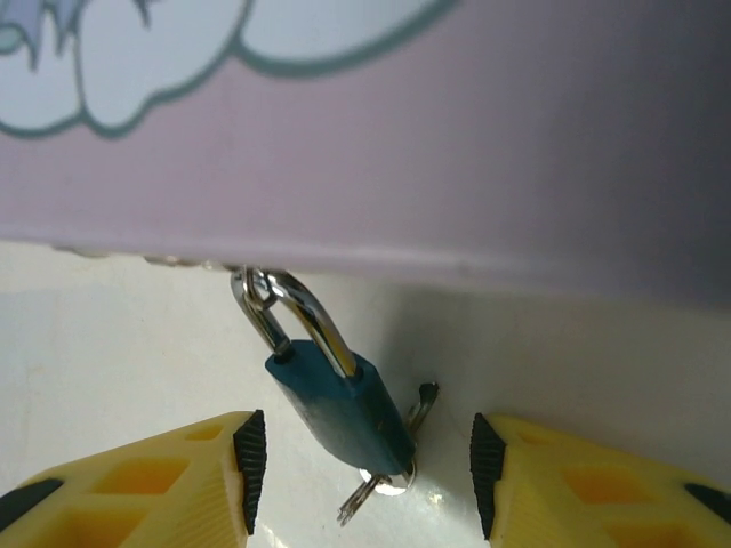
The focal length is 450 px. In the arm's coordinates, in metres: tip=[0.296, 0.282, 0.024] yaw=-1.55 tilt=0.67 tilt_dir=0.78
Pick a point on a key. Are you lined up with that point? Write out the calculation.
Key: pixel (427, 391)
Spot straight below the gripper: (369, 434)
Error right in the picture ~ 0.009 m
Error up in the picture ~ 0.008 m
Picture right, in the arm's axes = (cos(yaw), sin(yaw)) = (cos(-1.55), sin(-1.55)) = (0.021, -1.000)
Picture up, in the arm's axes = (-sin(yaw), cos(yaw)) = (1.000, 0.021)
Move = error right * picture right + error up * picture up = 0.009 * (0.021, -1.000) + 0.008 * (1.000, 0.021) = (0.008, -0.009) m
New position = tip + move = (0.296, 0.282) + (0.008, -0.009) = (0.304, 0.273) m
Distance to move = sqrt(0.008**2 + (-0.009)**2) = 0.012 m
Lined up (within 0.02 m)? 0.012 < 0.02, so yes
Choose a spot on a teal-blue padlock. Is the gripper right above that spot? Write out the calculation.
Teal-blue padlock: pixel (336, 391)
Spot straight below the gripper: (369, 434)
Error right in the picture ~ 0.002 m
Error up in the picture ~ 0.013 m
Picture right, in the arm's axes = (cos(yaw), sin(yaw)) = (cos(-1.55), sin(-1.55)) = (0.021, -1.000)
Picture up, in the arm's axes = (-sin(yaw), cos(yaw)) = (1.000, 0.021)
Move = error right * picture right + error up * picture up = 0.002 * (0.021, -1.000) + 0.013 * (1.000, 0.021) = (0.013, -0.002) m
New position = tip + move = (0.296, 0.282) + (0.013, -0.002) = (0.309, 0.280) m
Distance to move = sqrt(0.013**2 + (-0.002)**2) = 0.013 m
Lined up (within 0.02 m)? 0.013 < 0.02, so yes
